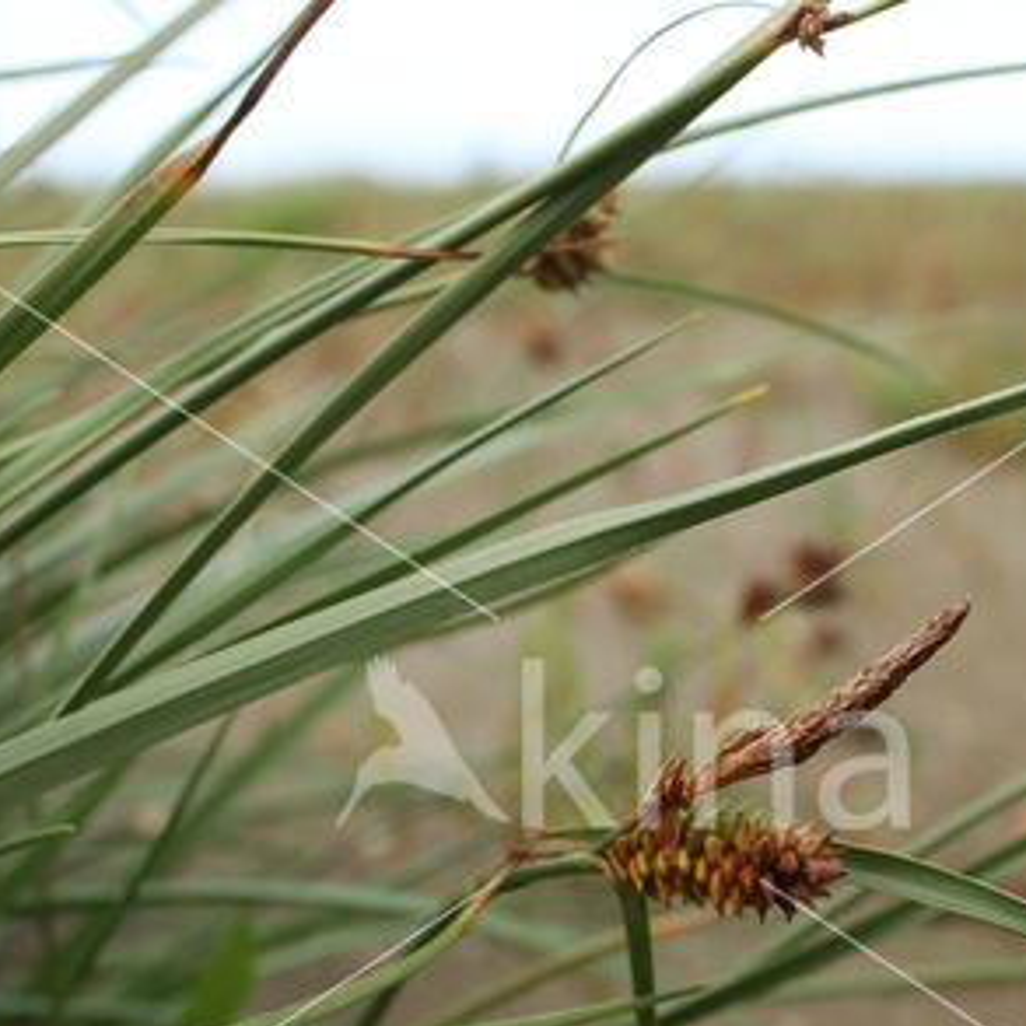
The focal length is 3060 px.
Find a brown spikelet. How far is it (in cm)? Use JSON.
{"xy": [796, 726], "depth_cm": 17.4}
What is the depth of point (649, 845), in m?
0.18
